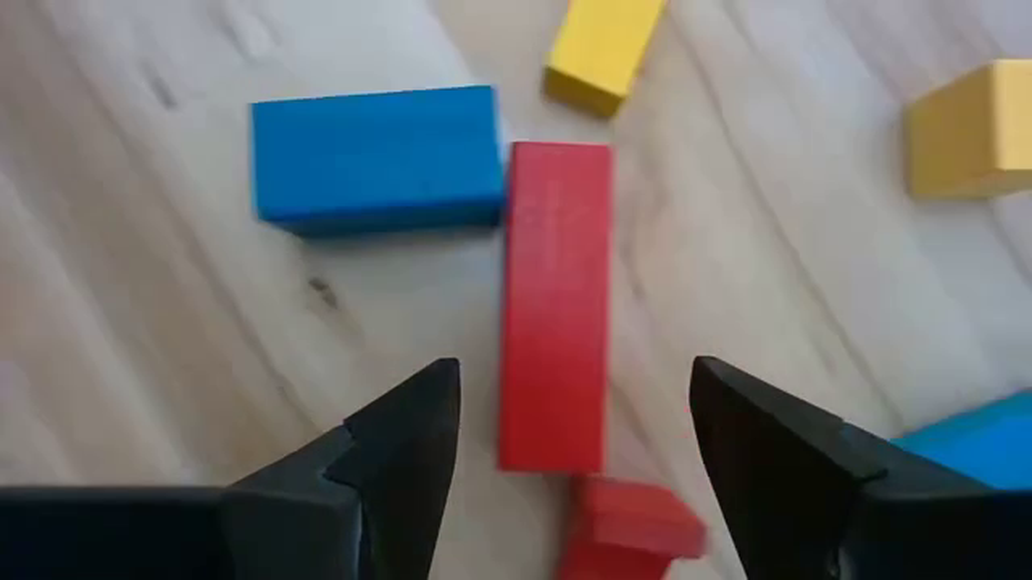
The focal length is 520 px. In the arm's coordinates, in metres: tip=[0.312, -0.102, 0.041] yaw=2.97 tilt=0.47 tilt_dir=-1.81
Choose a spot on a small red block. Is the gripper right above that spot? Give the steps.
Small red block: at (634, 524)
Spot straight below the gripper: (559, 376)
Offset right in the image ≈ 0.017 m
Offset up in the image ≈ -0.036 m
Image right, in the arm's axes = (cos(yaw), sin(yaw)) = (cos(2.97), sin(2.97)) = (-0.985, 0.171)
Image up, in the arm's axes = (-sin(yaw), cos(yaw)) = (-0.171, -0.985)
Move = offset right × image right + offset up × image up = 0.017 × (-0.985, 0.171) + (-0.036) × (-0.171, -0.985) = (-0.011, 0.038) m
Goal = tip + move = (0.312, -0.102) + (-0.011, 0.038) = (0.301, -0.064) m
Distance to move = √((-0.011)² + 0.038²) = 0.040 m
Lined up (within 0.02 m)? 0.040 ≥ 0.02, so no
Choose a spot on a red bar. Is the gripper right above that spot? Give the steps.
Red bar: at (555, 298)
Spot straight below the gripper: (559, 376)
Offset right in the image ≈ -0.001 m
Offset up in the image ≈ 0.020 m
Image right, in the arm's axes = (cos(yaw), sin(yaw)) = (cos(2.97), sin(2.97)) = (-0.985, 0.171)
Image up, in the arm's axes = (-sin(yaw), cos(yaw)) = (-0.171, -0.985)
Move = offset right × image right + offset up × image up = -0.001 × (-0.985, 0.171) + 0.020 × (-0.171, -0.985) = (-0.002, -0.020) m
Goal = tip + move = (0.312, -0.102) + (-0.002, -0.020) = (0.310, -0.122) m
Distance to move = √((-0.002)² + (-0.020)²) = 0.02010 m
Lined up (within 0.02 m)? 0.02010 ≥ 0.02, so no
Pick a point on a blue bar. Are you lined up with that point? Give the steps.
Blue bar: at (376, 157)
Spot straight below the gripper: (559, 376)
Offset right in the image ≈ -0.047 m
Offset up in the image ≈ 0.053 m
Image right, in the arm's axes = (cos(yaw), sin(yaw)) = (cos(2.97), sin(2.97)) = (-0.985, 0.171)
Image up, in the arm's axes = (-sin(yaw), cos(yaw)) = (-0.171, -0.985)
Move = offset right × image right + offset up × image up = -0.047 × (-0.985, 0.171) + 0.053 × (-0.171, -0.985) = (0.037, -0.060) m
Goal = tip + move = (0.312, -0.102) + (0.037, -0.060) = (0.349, -0.162) m
Distance to move = √(0.037² + (-0.060)²) = 0.070 m
Lined up (within 0.02 m)? 0.070 ≥ 0.02, so no
